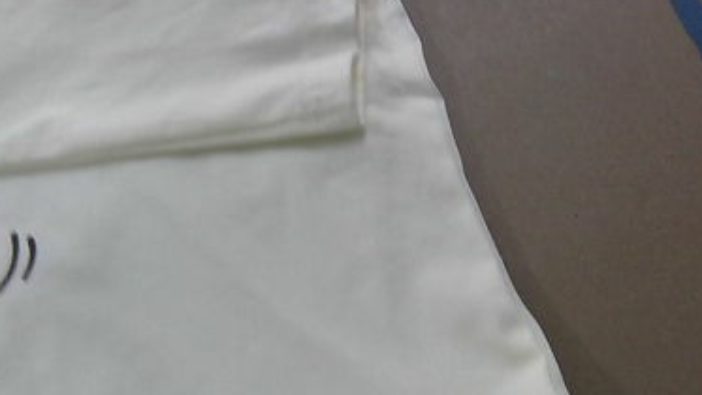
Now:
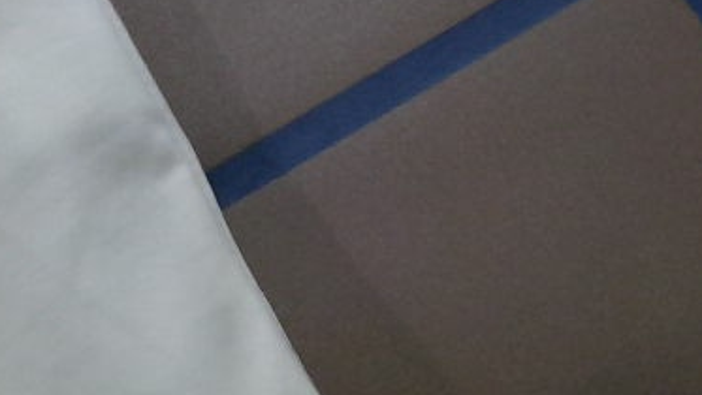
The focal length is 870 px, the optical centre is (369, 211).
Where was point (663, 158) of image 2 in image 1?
out of view
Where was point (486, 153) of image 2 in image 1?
out of view
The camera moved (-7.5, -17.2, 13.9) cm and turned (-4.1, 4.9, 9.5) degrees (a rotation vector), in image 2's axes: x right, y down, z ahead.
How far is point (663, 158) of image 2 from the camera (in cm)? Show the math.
Same point in image 1: out of view, so can't triangulate
Depth by eye ≈ 19.3 cm
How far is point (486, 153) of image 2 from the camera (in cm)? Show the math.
Same point in image 1: out of view, so can't triangulate
Depth by eye ≈ 19.7 cm
